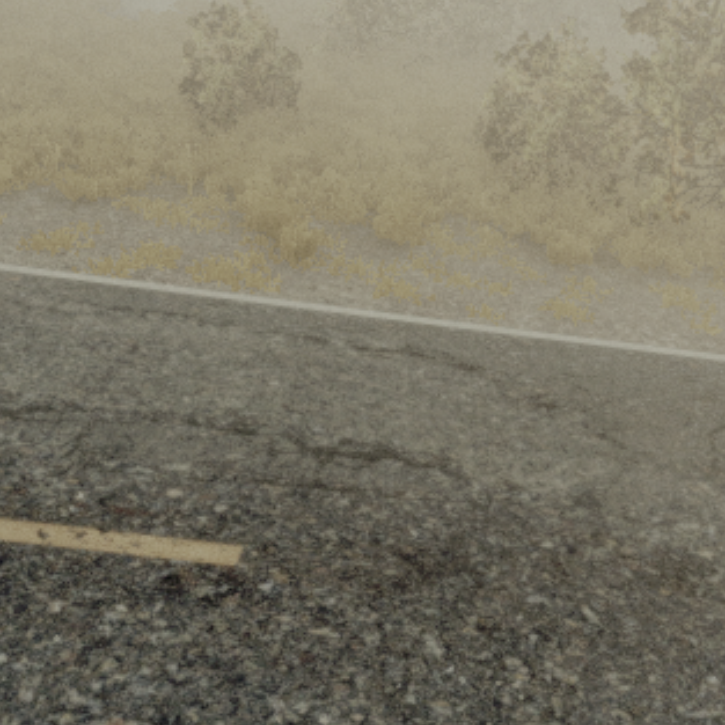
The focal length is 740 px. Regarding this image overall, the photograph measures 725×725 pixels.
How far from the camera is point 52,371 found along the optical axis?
264 inches

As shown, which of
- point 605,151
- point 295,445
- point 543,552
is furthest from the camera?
point 605,151

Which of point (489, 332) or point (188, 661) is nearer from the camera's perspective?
point (188, 661)

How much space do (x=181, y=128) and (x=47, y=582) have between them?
29.6ft

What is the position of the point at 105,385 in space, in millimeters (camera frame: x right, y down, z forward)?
(-2115, 197, 6570)

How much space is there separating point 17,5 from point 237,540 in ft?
60.3

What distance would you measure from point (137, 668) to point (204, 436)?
6.72 feet

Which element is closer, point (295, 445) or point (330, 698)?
point (330, 698)

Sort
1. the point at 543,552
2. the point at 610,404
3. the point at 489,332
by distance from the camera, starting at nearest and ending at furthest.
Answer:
the point at 543,552
the point at 610,404
the point at 489,332

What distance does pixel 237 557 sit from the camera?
16.5ft

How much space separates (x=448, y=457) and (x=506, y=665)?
6.28ft

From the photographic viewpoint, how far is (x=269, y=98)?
1375cm

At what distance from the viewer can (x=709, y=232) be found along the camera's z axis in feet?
34.3

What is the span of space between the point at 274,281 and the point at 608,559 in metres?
5.10

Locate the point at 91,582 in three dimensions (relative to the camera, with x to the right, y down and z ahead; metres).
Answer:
(-1.63, 1.36, 4.82)

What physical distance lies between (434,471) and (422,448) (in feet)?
0.96

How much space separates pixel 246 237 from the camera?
960 centimetres

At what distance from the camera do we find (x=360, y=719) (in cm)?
410

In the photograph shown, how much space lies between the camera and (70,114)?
41.7ft

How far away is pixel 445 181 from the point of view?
476 inches

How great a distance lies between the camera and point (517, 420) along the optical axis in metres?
6.47

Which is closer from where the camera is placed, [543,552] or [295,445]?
[543,552]

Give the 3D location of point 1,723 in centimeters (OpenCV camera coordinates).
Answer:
(-182, 186, 408)
